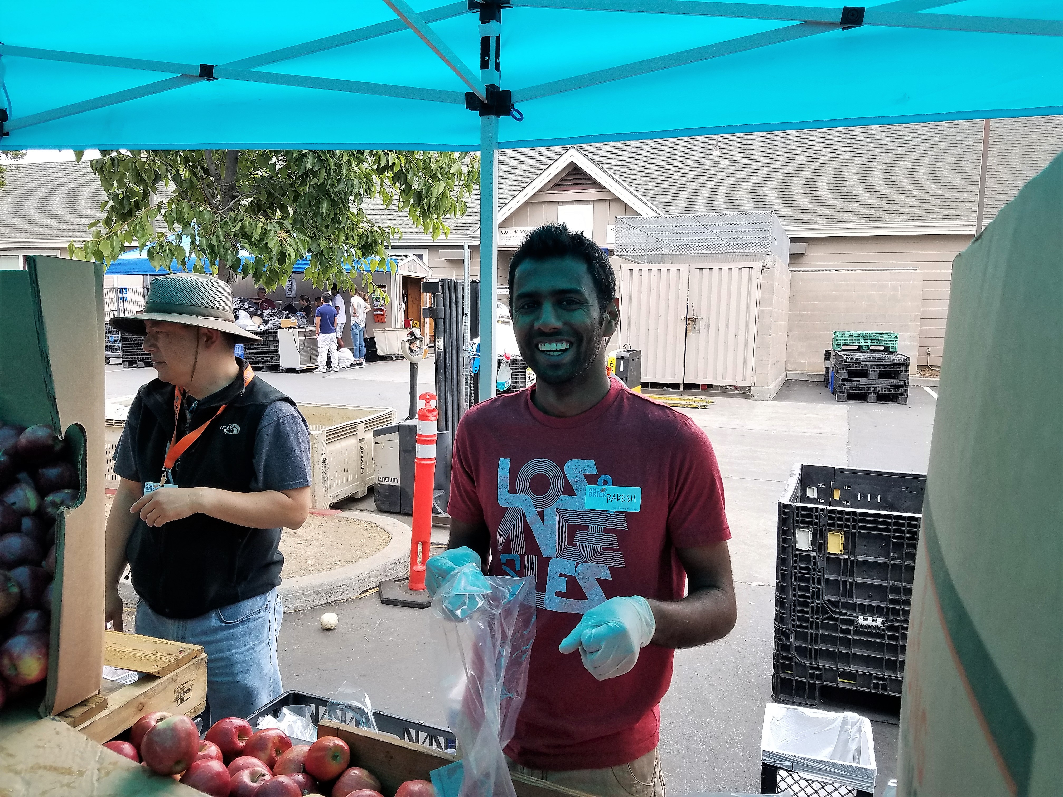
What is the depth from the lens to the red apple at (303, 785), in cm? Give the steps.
Edges: (288, 775), (320, 792)
Physical span across the line of sight ~ 8.1 cm
Apparent span = sqrt((320 - 288)**2 + (792 - 775)**2) = 36 px
Focal length ~ 720 px
Distance = focal length * physical span / apparent span = 720 * 8.1 / 36 = 162.0 cm
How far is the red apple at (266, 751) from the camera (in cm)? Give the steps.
Edges: (242, 754), (290, 739)
Physical span across the line of sight ~ 12.4 cm
Apparent span = sqrt((290 - 242)**2 + (754 - 739)**2) = 50 px
Distance = focal length * physical span / apparent span = 720 * 12.4 / 50 = 178.6 cm
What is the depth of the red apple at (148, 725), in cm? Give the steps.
Edges: (164, 711), (133, 747)
Physical span across the line of sight ~ 10.6 cm
Apparent span = sqrt((164 - 133)**2 + (747 - 711)**2) = 48 px
Distance = focal length * physical span / apparent span = 720 * 10.6 / 48 = 159.0 cm
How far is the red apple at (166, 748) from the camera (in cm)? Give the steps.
Edges: (170, 715), (170, 775)
Physical span across the line of sight ~ 12.2 cm
Apparent span = 775 - 715 = 60 px
Distance = focal length * physical span / apparent span = 720 * 12.2 / 60 = 146.4 cm
